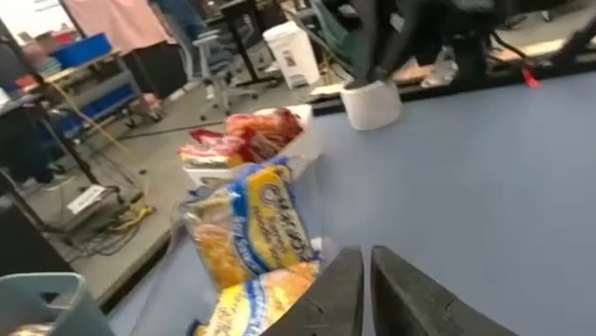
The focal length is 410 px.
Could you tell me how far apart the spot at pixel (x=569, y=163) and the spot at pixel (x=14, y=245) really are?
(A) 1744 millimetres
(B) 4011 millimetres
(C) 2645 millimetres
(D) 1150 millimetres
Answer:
C
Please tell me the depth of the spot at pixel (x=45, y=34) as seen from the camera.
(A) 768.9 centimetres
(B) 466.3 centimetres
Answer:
B
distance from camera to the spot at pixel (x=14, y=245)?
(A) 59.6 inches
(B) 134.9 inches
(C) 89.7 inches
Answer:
C
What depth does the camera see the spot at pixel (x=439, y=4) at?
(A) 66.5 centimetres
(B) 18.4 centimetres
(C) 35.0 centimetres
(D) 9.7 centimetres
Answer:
C
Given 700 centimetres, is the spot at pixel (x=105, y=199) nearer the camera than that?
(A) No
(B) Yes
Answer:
B
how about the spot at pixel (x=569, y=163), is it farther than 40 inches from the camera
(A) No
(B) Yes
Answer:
A
